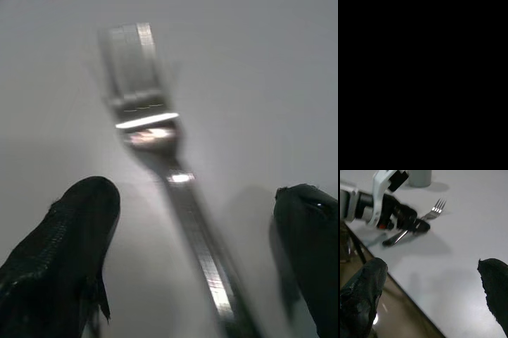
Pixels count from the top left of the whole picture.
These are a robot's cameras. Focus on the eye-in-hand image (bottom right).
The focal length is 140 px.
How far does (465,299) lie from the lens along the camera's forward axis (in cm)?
20.0

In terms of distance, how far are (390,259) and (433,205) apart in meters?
0.200

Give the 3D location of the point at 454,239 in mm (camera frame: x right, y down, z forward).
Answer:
(61, -29, 285)

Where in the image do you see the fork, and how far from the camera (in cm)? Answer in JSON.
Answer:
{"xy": [435, 211], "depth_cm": 34.9}

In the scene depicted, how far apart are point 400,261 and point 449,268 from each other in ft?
0.282

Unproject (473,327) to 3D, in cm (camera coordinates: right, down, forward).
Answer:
(6.1, 9.1, 17.5)

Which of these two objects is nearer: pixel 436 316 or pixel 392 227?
pixel 436 316

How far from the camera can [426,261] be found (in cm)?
25.1

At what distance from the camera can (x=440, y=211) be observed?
351 millimetres

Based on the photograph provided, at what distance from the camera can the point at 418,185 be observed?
1.434ft

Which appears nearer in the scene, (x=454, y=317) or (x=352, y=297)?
(x=352, y=297)

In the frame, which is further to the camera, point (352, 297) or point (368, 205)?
point (368, 205)

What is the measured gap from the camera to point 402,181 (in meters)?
0.221

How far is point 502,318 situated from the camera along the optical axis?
7.4cm

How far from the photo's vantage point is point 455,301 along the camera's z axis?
0.658 ft

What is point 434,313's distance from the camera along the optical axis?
0.631ft

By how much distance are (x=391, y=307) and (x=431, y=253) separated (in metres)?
0.706
